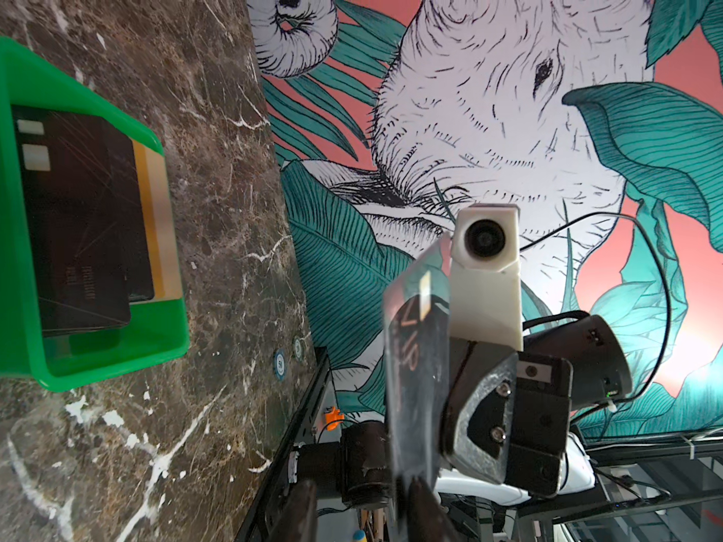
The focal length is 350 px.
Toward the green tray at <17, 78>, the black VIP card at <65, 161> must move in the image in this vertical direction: up.
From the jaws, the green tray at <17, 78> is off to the left as seen in the photo.
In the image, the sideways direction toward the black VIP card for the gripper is left.
